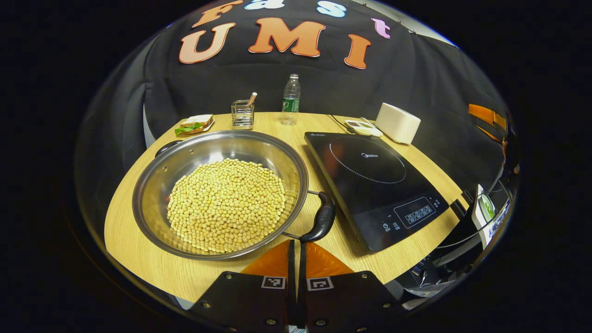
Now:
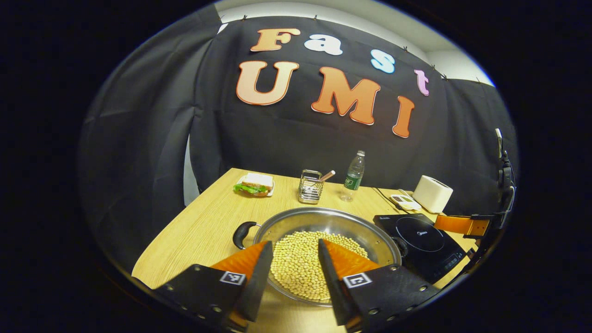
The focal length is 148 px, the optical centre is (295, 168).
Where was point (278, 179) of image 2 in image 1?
[220, 116]
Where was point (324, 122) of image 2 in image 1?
[265, 60]
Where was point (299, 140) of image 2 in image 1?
[243, 81]
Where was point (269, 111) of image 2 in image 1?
[209, 63]
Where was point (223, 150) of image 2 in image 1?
[177, 107]
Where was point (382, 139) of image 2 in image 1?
[333, 70]
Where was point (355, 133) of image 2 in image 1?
[300, 65]
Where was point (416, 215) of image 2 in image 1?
[366, 137]
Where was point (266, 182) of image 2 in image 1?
[203, 119]
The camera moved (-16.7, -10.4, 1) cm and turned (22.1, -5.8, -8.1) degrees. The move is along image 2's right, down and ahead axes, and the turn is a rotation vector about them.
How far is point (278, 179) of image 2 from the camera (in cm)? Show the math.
Same point in image 1: (220, 116)
Lens distortion: too large to triangulate
Depth by eye ≈ 64.0 cm
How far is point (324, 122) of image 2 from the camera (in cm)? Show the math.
Same point in image 1: (265, 60)
Lens distortion: too large to triangulate
Depth by eye ≈ 72.3 cm
